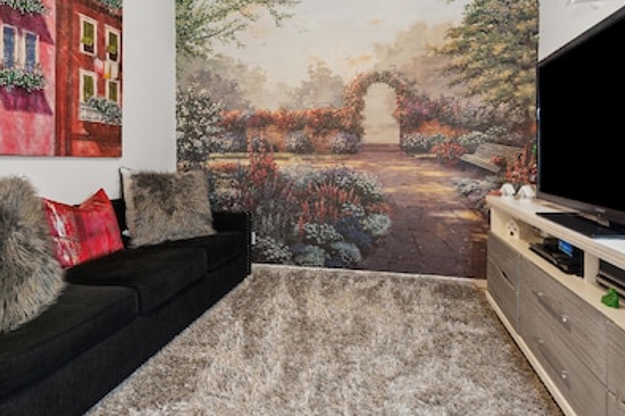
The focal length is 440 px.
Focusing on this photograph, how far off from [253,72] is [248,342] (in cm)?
228

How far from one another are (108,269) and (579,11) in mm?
3044

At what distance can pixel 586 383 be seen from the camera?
150 centimetres

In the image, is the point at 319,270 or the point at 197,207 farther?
the point at 319,270

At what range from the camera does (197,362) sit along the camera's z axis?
7.00 ft

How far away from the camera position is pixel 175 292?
90.1 inches

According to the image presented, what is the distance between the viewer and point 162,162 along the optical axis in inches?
145

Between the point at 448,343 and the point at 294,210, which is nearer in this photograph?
the point at 448,343

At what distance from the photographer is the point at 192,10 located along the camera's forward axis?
3.66 meters

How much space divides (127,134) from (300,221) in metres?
1.53

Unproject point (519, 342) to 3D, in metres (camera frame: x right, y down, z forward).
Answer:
(1.01, 0.64, 2.21)

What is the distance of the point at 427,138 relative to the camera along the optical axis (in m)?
3.48

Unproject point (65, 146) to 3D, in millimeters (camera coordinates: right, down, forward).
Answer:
(-1447, -370, 2548)

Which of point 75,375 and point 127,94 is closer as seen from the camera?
point 75,375

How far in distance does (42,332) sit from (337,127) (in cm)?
260

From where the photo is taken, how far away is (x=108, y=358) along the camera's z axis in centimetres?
182

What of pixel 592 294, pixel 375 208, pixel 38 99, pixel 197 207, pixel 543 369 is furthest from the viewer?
pixel 375 208

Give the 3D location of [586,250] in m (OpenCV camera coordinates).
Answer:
(0.95, 0.14, 1.53)

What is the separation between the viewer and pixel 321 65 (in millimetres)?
3556

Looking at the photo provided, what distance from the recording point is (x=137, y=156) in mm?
3321

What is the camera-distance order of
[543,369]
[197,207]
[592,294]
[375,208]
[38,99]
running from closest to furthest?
[592,294] → [543,369] → [38,99] → [197,207] → [375,208]

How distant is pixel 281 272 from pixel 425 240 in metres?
1.21

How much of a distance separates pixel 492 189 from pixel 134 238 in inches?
105
